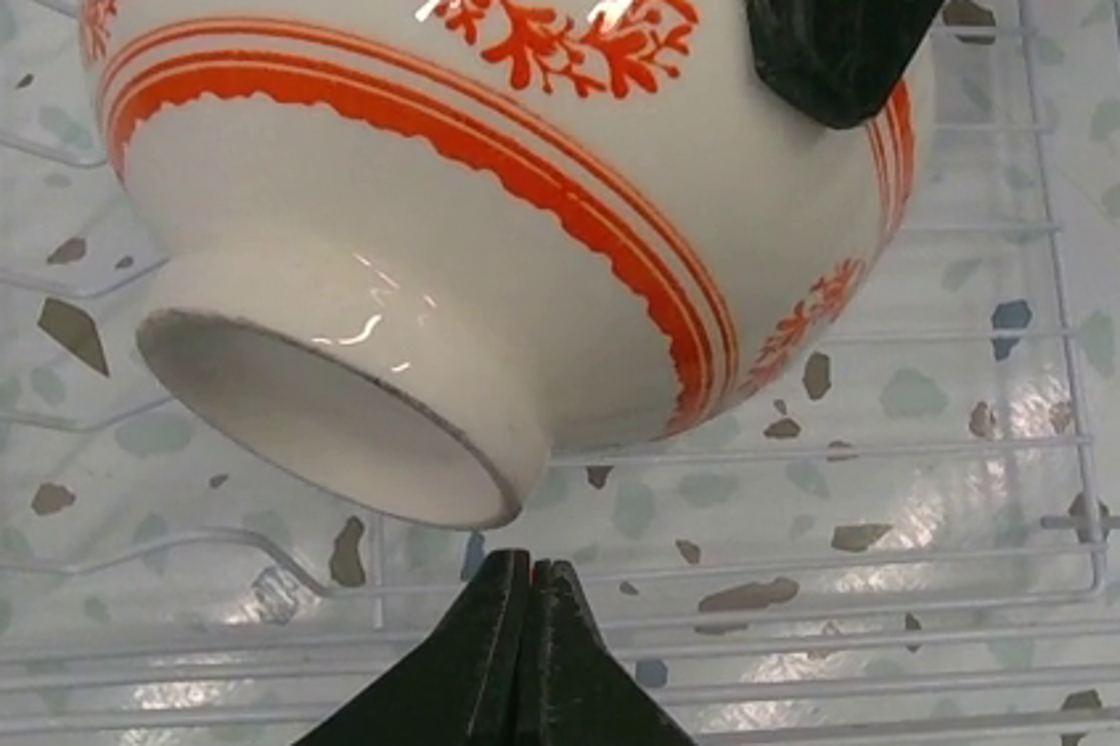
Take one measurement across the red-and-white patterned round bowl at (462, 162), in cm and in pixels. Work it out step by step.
True size ≈ 9.7 cm
Opposite edges: (107, 145), (920, 145)
Size in the image = 920 - 107 = 813 px
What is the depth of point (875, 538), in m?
0.295
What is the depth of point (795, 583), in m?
0.291
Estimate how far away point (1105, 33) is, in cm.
32.3
